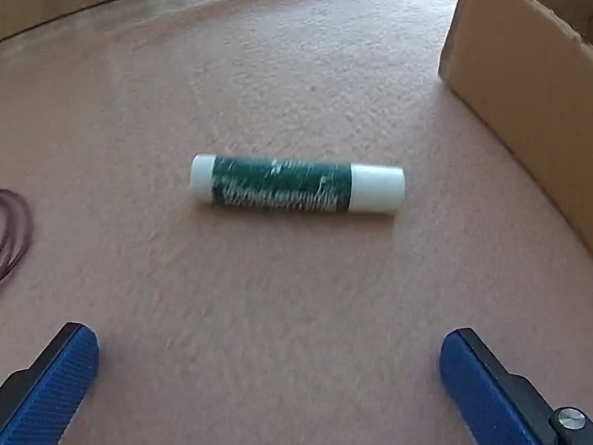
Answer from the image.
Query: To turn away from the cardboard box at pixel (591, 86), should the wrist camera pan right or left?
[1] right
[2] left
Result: [2]
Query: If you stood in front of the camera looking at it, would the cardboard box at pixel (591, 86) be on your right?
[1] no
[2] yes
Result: [1]
